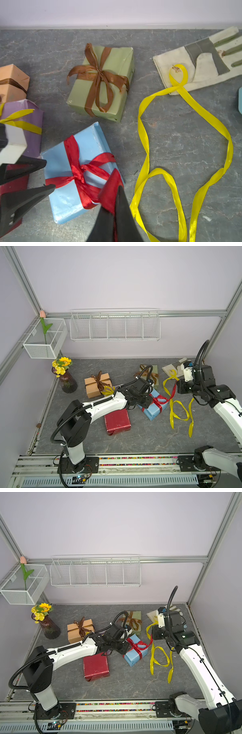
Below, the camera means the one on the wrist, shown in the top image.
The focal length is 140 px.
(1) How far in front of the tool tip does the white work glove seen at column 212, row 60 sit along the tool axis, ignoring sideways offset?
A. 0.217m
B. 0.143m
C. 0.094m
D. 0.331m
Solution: D
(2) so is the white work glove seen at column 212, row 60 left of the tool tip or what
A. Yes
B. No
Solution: B
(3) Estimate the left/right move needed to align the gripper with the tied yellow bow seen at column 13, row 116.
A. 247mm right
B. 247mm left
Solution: B
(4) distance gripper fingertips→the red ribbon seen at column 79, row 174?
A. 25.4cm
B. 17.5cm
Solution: B
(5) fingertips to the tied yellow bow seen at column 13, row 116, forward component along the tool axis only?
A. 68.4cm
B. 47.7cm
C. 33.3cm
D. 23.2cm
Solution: D
